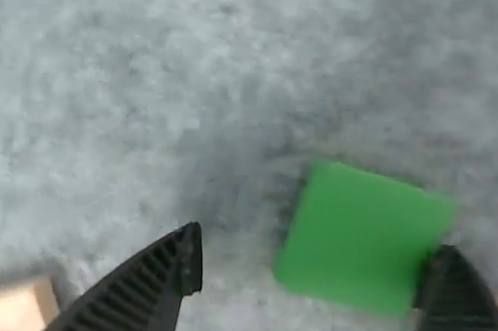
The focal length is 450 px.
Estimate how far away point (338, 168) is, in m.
0.11
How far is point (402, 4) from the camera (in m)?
0.11
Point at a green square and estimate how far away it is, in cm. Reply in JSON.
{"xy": [365, 227], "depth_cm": 11.6}
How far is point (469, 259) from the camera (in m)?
0.12
